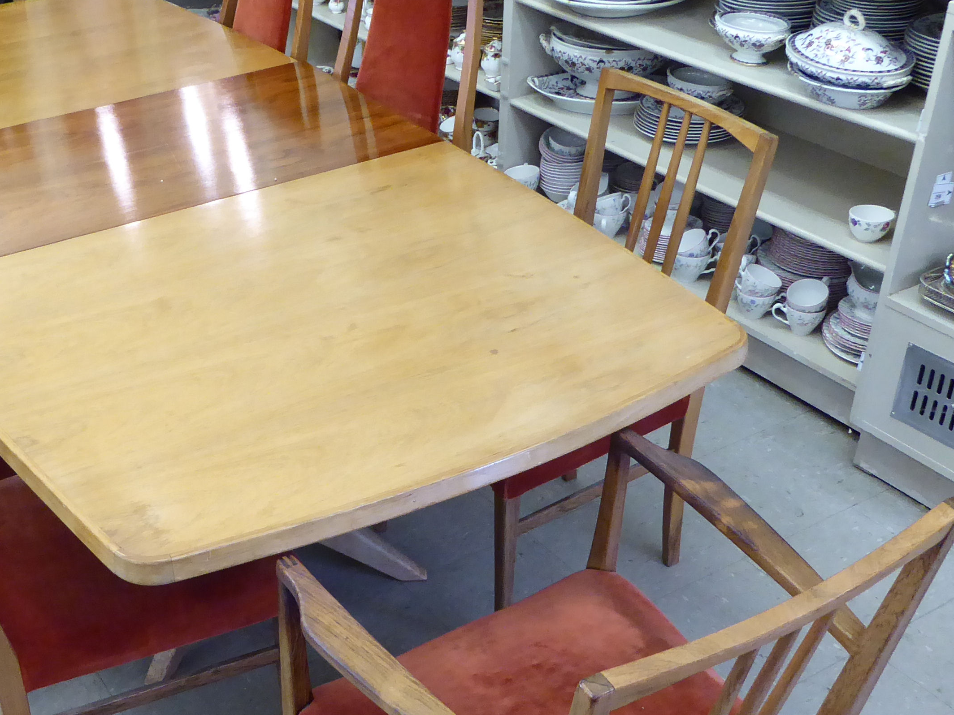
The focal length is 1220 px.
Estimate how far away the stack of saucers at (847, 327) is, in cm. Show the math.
Edges: (851, 298), (832, 353)
Actual size ≈ 12.2 cm
Size in the image = sqrt((851 - 832)^2 + (353 - 298)^2) = 58 px
Distance = focal length * actual size / size in the image = 1220 * 12.2 / 58 = 256.6 cm
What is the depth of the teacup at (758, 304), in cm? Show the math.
Edges: (733, 293), (776, 302)
Actual size ≈ 9.7 cm
Size in the image = sqrt((776 - 733)^2 + (302 - 293)^2) = 44 px
Distance = focal length * actual size / size in the image = 1220 * 9.7 / 44 = 269.0 cm
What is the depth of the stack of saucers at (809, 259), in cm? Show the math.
Edges: (758, 250), (845, 286)
Actual size ≈ 20.9 cm
Size in the image = sqrt((845 - 758)^2 + (286 - 250)^2) = 94 px
Distance = focal length * actual size / size in the image = 1220 * 20.9 / 94 = 271.3 cm
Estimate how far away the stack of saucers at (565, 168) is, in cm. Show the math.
Edges: (565, 130), (553, 200)
Actual size ≈ 19.4 cm
Size in the image = sqrt((565 - 553)^2 + (200 - 130)^2) = 71 px
Distance = focal length * actual size / size in the image = 1220 * 19.4 / 71 = 333.4 cm
